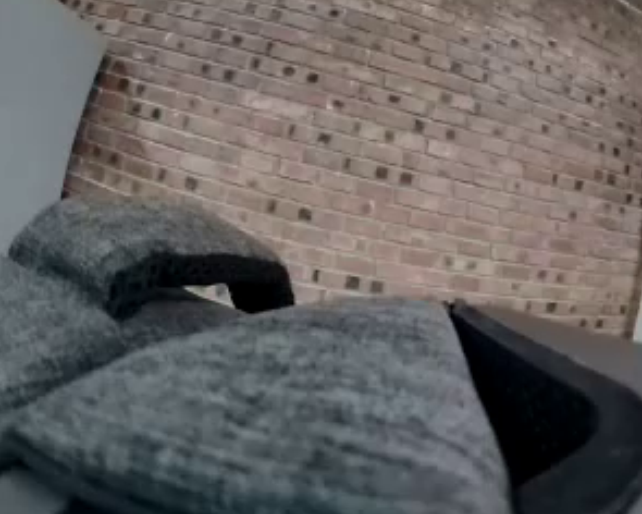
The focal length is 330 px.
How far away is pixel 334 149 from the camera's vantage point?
3.231 feet

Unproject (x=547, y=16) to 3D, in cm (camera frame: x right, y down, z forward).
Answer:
(81.7, -88.9, 80.2)

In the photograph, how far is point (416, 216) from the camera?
100.3 centimetres

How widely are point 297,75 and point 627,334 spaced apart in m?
1.644

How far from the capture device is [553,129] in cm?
89.7

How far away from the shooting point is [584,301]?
3.336 ft

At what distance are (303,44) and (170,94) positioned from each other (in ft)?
1.505

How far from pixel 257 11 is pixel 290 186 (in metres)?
0.588

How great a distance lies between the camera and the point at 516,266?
100.9cm

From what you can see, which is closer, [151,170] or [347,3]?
[347,3]

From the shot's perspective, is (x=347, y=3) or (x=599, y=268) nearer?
(x=347, y=3)

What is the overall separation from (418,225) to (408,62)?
0.541 meters

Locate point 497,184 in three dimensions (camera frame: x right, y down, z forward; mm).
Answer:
(569, -218, 958)

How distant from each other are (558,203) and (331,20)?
1.029m

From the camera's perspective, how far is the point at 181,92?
3.271 feet

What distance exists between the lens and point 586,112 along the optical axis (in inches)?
34.08

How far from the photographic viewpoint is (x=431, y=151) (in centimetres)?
95.6

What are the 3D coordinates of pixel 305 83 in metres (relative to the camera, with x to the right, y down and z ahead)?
(-0.074, -0.522, 0.954)

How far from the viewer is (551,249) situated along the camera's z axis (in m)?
0.987

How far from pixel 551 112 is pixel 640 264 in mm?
782
